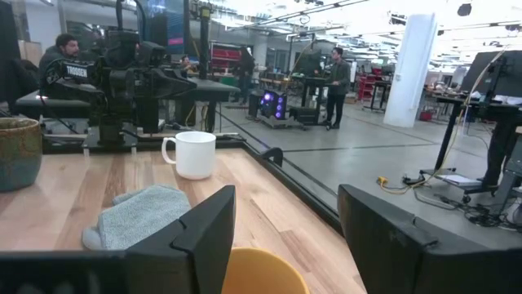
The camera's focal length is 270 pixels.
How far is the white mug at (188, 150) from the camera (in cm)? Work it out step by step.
Physical span ≈ 10.3 cm
Endpoints: (188, 131), (188, 178)
Span in pixels = 178 - 131 = 47 px
Depth = focal length · physical span / span in pixels = 270 · 10.3 / 47 = 59.2 cm
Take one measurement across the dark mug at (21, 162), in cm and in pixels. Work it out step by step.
Physical span ≈ 12.4 cm
Endpoints: (21, 118), (21, 187)
Span in pixels = 187 - 118 = 69 px
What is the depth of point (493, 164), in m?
2.712
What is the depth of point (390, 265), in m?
0.071
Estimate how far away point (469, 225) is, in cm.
228.8
